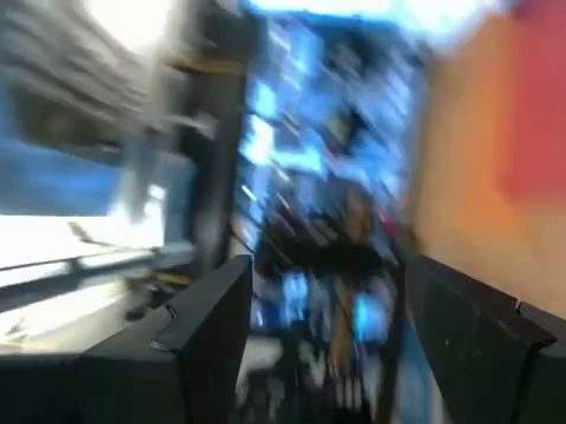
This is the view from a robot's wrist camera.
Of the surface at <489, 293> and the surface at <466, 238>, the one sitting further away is the surface at <466, 238>.
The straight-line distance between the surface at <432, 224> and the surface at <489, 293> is fifty-one centimetres.
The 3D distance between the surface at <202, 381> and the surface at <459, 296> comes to five centimetres.
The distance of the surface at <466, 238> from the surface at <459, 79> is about twenty-one centimetres.
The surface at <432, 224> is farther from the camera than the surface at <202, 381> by forty-nine centimetres.
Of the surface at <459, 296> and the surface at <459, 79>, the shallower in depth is the surface at <459, 296>.
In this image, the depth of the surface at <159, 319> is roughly seven centimetres.
